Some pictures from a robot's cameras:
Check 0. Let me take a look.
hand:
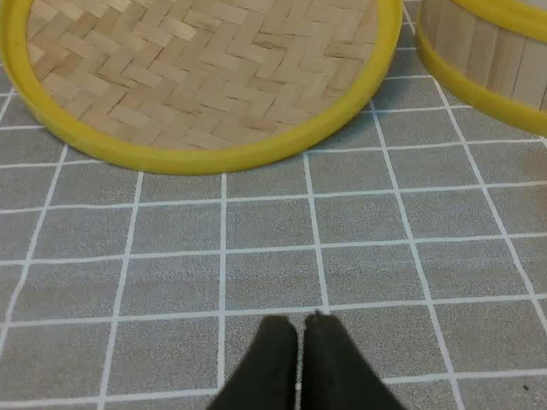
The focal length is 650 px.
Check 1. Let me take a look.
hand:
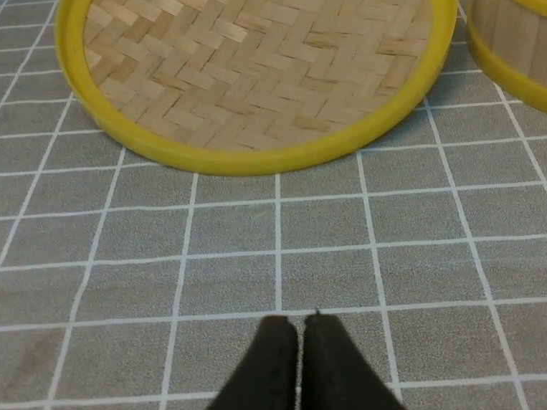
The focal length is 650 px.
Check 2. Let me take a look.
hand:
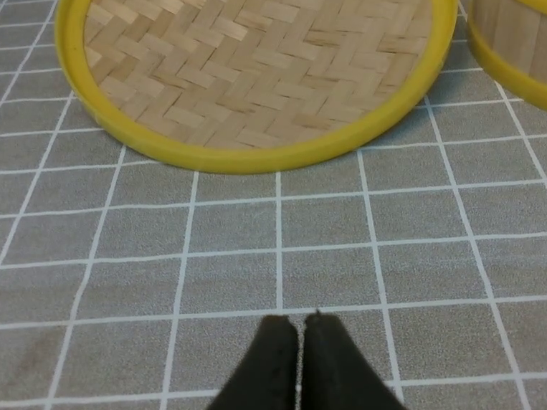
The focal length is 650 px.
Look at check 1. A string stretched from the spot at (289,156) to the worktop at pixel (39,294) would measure 15.0 centimeters.
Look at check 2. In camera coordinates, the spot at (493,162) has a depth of 36.0 centimeters.
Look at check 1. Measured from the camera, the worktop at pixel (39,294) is 31.6 centimeters away.
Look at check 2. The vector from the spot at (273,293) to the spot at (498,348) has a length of 10.1 centimeters.
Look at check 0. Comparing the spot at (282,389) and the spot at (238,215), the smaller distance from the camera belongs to the spot at (282,389).
